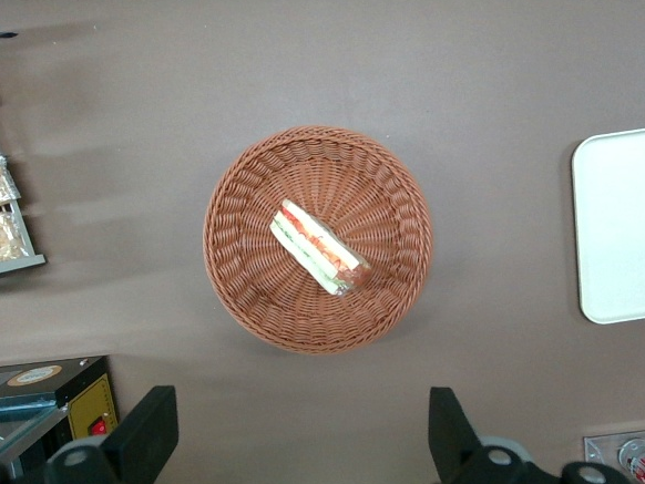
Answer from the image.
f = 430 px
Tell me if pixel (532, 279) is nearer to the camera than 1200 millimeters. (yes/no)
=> yes
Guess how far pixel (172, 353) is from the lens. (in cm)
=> Roughly 63.4 centimeters from the viewpoint.
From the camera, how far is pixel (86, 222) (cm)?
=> Roughly 61.4 centimeters from the viewpoint.
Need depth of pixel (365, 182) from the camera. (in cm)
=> 57.8 centimeters from the camera.
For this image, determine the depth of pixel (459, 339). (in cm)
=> Pixel (459, 339) sits about 61.4 centimeters away.
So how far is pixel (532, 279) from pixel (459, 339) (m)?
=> My estimate is 0.134 meters.
